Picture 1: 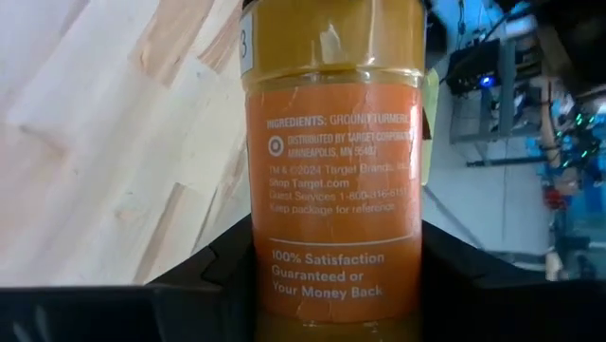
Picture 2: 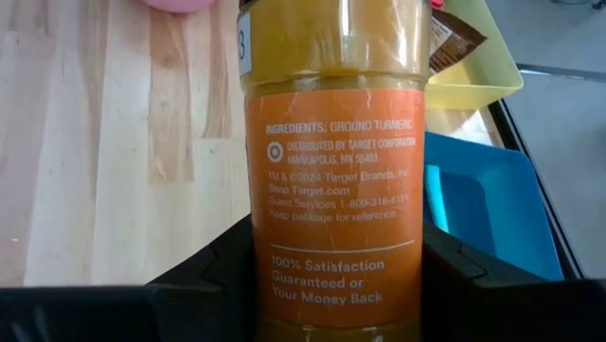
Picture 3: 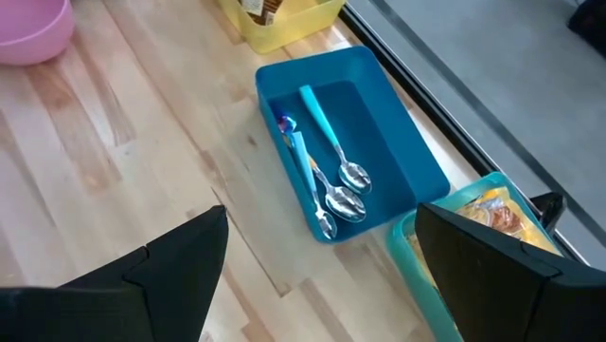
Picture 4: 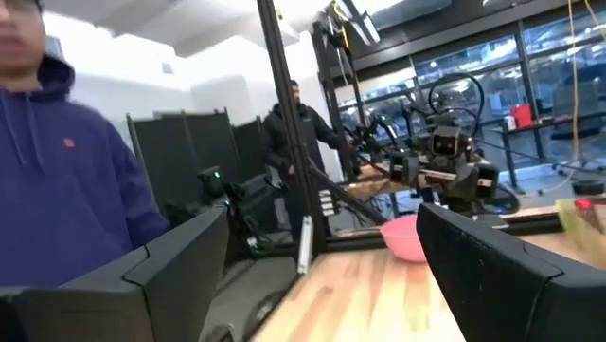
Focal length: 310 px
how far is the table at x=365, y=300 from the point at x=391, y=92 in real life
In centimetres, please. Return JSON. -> {"result_cm": 405.0}
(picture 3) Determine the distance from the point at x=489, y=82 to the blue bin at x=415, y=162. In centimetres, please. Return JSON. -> {"result_cm": 173.2}
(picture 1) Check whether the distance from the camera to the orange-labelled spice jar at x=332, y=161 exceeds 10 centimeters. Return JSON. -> {"result": false}
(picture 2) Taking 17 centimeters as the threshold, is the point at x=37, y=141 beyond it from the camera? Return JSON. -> {"result": true}
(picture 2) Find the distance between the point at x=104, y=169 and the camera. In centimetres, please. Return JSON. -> {"result_cm": 29.3}
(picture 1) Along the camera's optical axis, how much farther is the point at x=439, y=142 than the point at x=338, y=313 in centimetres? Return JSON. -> {"result_cm": 286.8}
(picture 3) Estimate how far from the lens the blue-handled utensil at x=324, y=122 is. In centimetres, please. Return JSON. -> {"result_cm": 46.4}
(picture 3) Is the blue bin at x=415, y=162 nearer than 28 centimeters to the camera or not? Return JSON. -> {"result": false}
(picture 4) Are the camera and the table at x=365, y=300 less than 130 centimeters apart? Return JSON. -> {"result": true}
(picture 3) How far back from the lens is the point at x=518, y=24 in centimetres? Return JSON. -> {"result_cm": 203.2}
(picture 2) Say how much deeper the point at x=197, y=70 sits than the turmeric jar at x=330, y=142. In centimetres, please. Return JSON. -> {"result_cm": 30.2}
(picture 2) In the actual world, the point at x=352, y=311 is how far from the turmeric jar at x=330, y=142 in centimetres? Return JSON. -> {"result_cm": 3.5}
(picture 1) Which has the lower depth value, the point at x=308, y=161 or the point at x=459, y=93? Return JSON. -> {"result": "point at x=308, y=161"}
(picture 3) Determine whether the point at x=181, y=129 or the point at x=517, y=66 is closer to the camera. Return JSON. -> {"result": "point at x=181, y=129"}
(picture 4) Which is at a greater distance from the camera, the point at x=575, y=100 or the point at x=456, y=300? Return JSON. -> {"result": "point at x=575, y=100"}
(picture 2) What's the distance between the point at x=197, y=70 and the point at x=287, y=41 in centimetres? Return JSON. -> {"result_cm": 33.7}
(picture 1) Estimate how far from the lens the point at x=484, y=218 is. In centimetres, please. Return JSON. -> {"result_cm": 359.6}
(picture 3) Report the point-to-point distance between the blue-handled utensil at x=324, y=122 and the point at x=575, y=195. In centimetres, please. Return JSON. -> {"result_cm": 181.0}
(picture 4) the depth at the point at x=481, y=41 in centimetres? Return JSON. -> {"result_cm": 383.0}
